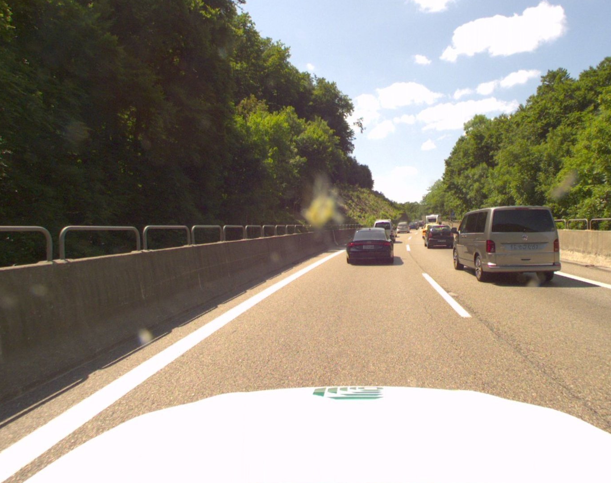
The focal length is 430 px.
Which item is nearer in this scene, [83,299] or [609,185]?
[83,299]

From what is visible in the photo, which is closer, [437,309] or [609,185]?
[437,309]

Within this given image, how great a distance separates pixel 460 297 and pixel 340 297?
2470mm

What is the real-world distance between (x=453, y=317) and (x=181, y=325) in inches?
166

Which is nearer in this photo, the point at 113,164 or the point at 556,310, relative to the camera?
the point at 556,310

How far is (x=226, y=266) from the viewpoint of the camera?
34.8 ft

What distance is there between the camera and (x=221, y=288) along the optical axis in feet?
32.1

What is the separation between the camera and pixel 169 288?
7.62 meters

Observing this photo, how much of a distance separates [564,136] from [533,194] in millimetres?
7182

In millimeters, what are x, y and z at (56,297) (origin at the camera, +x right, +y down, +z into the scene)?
(-2698, 588, 5030)

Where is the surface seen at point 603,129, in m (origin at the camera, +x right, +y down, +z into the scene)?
(14.81, -5.50, 20.06)

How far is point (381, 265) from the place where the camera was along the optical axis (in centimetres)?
1579

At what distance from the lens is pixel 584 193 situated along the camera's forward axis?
89.8 ft

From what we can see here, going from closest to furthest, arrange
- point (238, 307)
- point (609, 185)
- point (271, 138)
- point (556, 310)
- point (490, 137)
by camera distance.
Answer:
point (556, 310), point (238, 307), point (609, 185), point (271, 138), point (490, 137)

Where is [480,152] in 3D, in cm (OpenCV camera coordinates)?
(2950, -1470, 6981)

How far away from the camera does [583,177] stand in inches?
1098

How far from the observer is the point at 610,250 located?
13.4 meters

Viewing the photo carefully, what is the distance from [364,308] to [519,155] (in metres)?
37.4

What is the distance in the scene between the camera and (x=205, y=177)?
124ft

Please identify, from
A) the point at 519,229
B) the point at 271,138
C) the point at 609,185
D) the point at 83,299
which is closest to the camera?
the point at 83,299

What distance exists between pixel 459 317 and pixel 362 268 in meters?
8.19

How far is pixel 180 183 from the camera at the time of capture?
32.7 m

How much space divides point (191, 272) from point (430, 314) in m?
4.57
